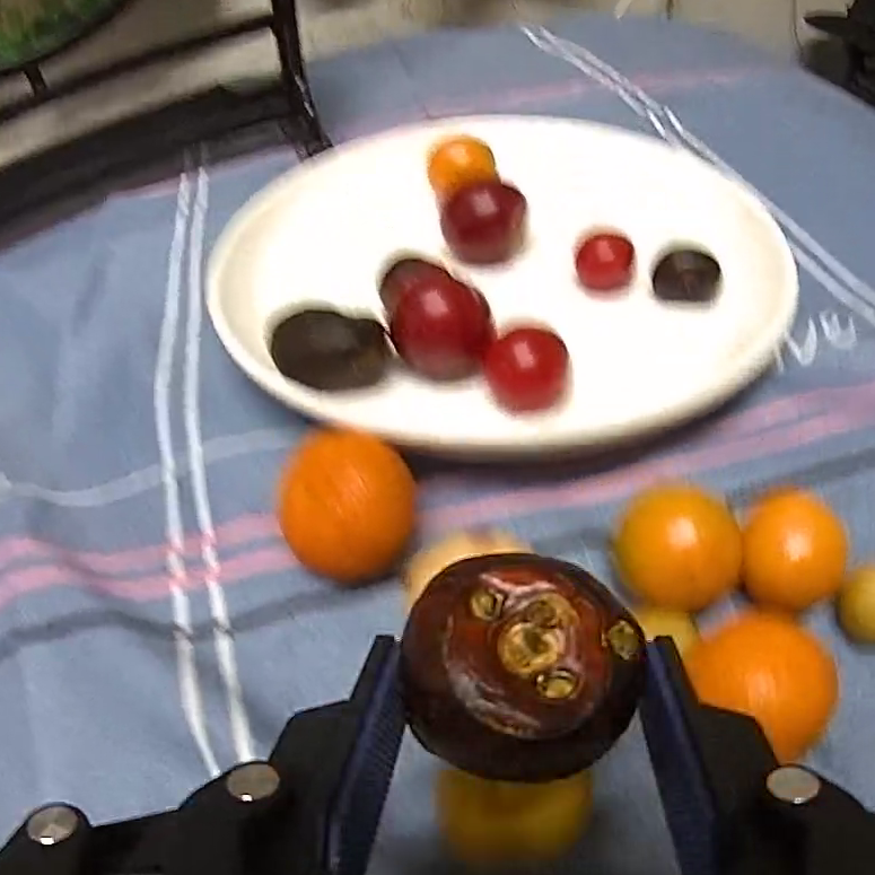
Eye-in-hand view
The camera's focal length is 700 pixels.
- If you read the photo like a line of English text, does the white plate seen at (699, 390) come after or before the middle?
= after
- If the robot shifts sideways to the camera's left, does it go toward or away from the white plate seen at (699, 390)?
= away from
